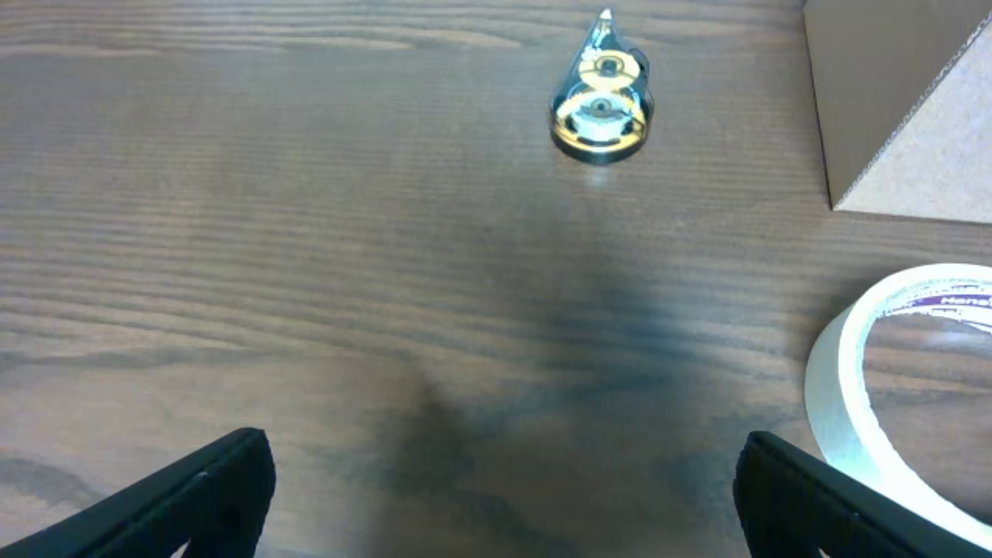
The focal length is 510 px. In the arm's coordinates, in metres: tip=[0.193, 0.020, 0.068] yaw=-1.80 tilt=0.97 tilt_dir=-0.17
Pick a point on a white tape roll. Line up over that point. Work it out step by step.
White tape roll: pixel (946, 289)
Going straight down, the gripper lands at: (518, 501)
Error right in the image ≈ 0.146 m
Error up in the image ≈ 0.063 m
Image right, in the arm's axes = (cos(yaw), sin(yaw)) = (cos(-1.80), sin(-1.80)) = (-0.227, -0.974)
Image up, in the arm's axes = (-sin(yaw), cos(yaw)) = (0.974, -0.227)
Move = error right × image right + error up × image up = 0.146 × (-0.227, -0.974) + 0.063 × (0.974, -0.227) = (0.028, -0.157) m
Goal = tip + move = (0.193, 0.020) + (0.028, -0.157) = (0.221, -0.137) m
Length of the move = √(0.028² + (-0.157)²) = 0.159 m
Lined up before the move (within 0.02 m)? 0.159 ≥ 0.02, so no
